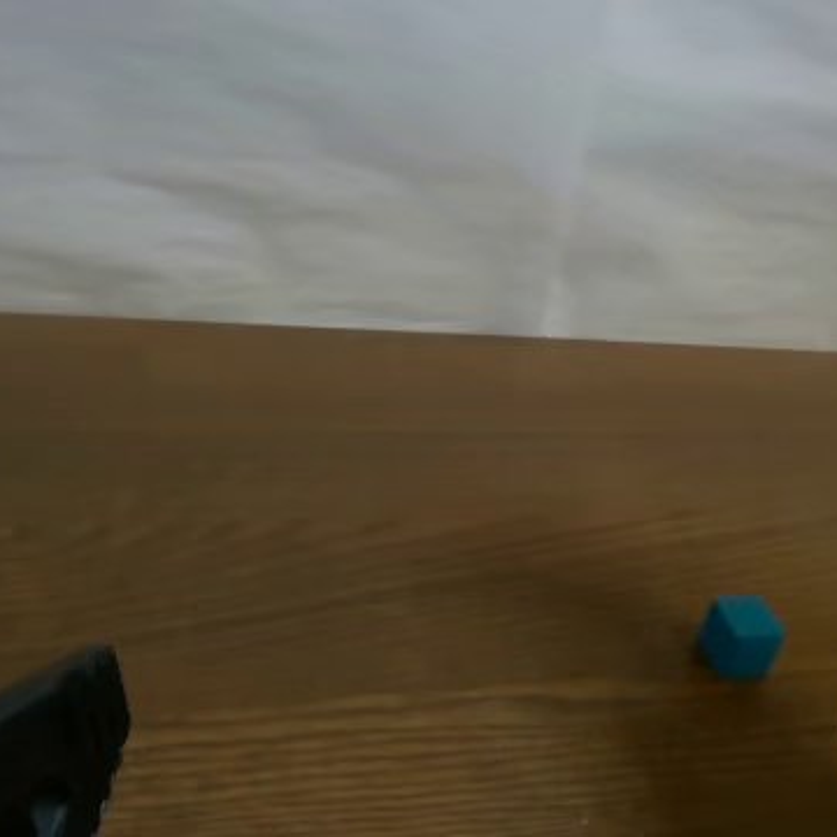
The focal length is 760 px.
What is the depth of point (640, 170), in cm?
63.2
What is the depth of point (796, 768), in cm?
31.5
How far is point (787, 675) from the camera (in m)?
0.36
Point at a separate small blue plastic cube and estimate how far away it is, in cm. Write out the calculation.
Location: (740, 638)
Opposite edges: (698, 638), (784, 638)
Size in the image = 784 - 698 = 86 px
Actual size ~ 3.9 cm
Depth = focal length * actual size / size in the image = 760 * 3.9 / 86 = 34.5 cm
